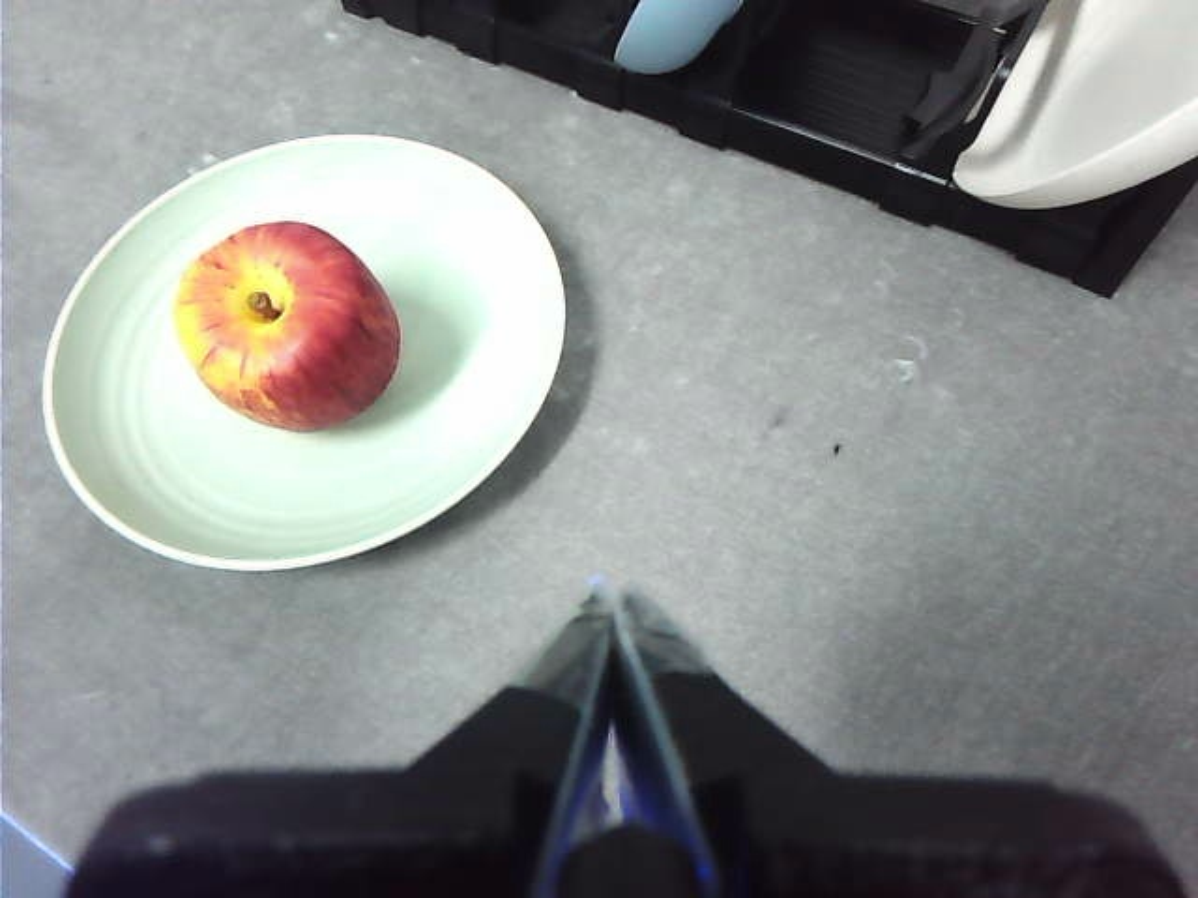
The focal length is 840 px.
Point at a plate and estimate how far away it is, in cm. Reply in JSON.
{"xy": [431, 403], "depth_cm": 33.3}
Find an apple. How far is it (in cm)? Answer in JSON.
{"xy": [287, 324], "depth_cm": 27.5}
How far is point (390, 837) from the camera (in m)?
0.053
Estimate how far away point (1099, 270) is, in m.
0.342
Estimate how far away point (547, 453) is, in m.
0.329
